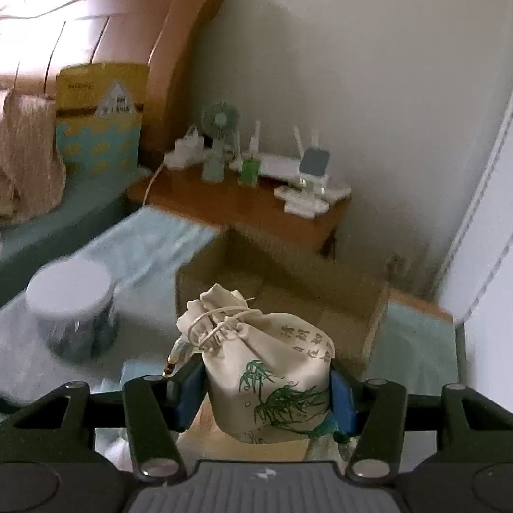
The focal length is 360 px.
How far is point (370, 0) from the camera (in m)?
0.69
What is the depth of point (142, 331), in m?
0.40
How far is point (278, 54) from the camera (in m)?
0.87
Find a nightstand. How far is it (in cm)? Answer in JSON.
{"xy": [226, 204], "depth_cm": 79.9}
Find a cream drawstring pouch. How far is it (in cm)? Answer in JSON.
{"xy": [267, 364], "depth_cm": 11.8}
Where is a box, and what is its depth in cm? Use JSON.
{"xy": [101, 100], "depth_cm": 75.7}
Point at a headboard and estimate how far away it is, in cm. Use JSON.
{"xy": [149, 15], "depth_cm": 79.9}
